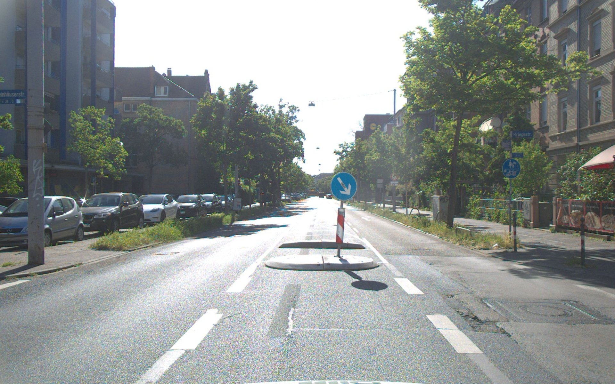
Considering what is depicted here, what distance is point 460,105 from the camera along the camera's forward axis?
65.6 ft

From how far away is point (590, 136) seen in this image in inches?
1178

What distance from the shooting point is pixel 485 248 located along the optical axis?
15317 millimetres

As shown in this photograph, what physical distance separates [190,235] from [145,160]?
35.3 m

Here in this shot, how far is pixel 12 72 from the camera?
3935 cm

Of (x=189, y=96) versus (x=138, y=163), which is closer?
(x=138, y=163)

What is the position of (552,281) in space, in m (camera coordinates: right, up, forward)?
(4.30, -1.59, 9.28)

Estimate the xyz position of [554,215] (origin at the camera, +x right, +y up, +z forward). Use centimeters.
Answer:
(995, -103, 2126)

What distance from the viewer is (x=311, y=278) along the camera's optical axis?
943 cm

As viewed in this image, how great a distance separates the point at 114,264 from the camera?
11846 mm

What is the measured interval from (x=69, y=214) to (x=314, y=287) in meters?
12.2

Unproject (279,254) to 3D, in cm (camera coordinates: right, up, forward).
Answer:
(-85, -161, 1321)

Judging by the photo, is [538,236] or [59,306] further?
[538,236]

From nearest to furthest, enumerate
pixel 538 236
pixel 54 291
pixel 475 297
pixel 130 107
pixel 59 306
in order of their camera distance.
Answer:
pixel 59 306
pixel 475 297
pixel 54 291
pixel 538 236
pixel 130 107

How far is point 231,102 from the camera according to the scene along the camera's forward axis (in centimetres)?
3274

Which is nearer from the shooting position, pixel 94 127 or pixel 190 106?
pixel 94 127

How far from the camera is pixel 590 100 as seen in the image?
98.7ft

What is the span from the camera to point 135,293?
8.22 metres

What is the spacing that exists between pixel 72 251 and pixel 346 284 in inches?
372

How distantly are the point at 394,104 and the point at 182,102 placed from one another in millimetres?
36643

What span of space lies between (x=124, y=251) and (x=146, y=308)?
8341 mm

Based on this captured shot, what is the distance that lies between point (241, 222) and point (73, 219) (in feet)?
45.4

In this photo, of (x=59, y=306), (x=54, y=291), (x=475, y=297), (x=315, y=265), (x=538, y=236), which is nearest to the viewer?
(x=59, y=306)
